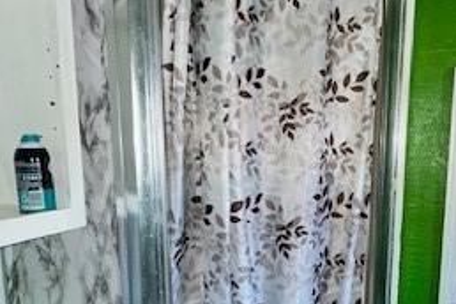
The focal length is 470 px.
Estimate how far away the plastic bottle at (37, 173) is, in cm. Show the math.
Edges: (28, 133), (38, 212)
True span ≈ 15.5 cm
Span in the image = √((38 - 28)² + (212 - 133)²) = 80 px
Distance = focal length × true span / span in the image = 470 × 15.5 / 80 = 91.1 cm
